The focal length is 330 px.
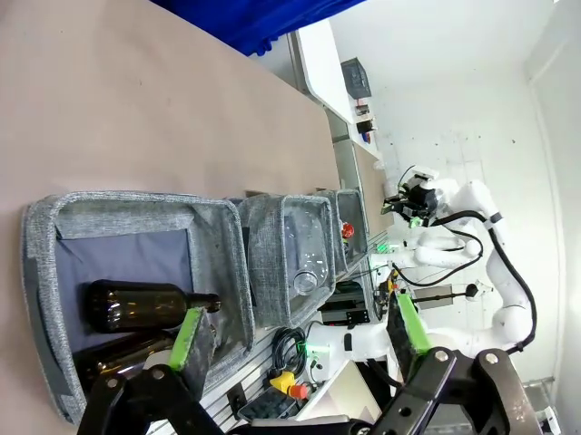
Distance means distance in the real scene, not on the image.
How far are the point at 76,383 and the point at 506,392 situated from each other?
0.902 ft

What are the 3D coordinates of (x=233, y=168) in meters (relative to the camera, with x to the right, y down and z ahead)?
(-0.102, -0.100, 0.589)

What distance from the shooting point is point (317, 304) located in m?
0.646

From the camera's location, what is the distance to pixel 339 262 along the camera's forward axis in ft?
2.723

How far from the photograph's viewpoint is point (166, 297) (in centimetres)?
35.3

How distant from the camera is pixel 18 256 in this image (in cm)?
23.3

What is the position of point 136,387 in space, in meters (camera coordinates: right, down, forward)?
(-0.049, 0.052, 0.088)

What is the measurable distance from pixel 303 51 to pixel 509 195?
107.64 inches

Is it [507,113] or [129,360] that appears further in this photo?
[507,113]

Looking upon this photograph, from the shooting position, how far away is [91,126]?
1.077 ft

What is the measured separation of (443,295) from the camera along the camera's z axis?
2232 mm

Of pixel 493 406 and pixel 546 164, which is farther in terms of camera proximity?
pixel 546 164

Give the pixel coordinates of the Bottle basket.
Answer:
(135, 208)

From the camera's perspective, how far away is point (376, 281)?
2.033 metres

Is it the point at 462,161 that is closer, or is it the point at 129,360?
the point at 129,360

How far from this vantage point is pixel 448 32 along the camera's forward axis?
216.5 cm

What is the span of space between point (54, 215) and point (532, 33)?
10.475 feet

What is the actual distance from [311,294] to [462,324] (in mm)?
3167
